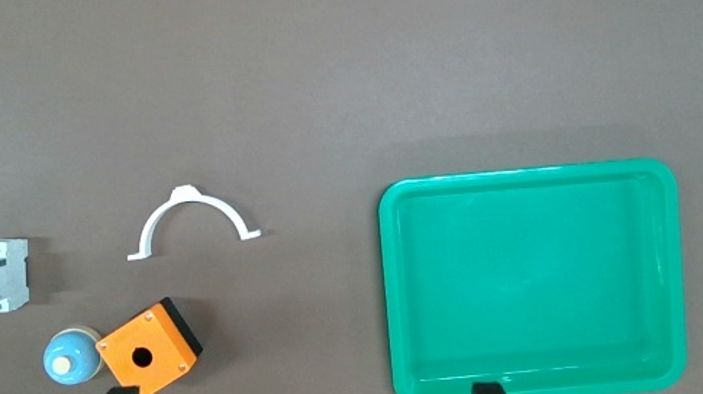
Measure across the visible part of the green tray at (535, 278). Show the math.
Real size ≈ 33.2 cm
Opposite edges: (387, 297), (680, 272)
Apparent size = √((680 − 387)² + (297 − 272)²) = 294 px
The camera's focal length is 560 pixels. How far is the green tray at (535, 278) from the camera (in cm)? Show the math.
Depth = focal length × real size / apparent size = 560 × 33.2 / 294 = 63.2 cm
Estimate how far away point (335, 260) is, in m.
0.648
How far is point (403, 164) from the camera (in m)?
0.642
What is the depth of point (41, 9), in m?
0.631
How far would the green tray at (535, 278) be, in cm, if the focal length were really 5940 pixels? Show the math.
Depth = focal length × real size / apparent size = 5940 × 33.2 / 294 = 670.8 cm
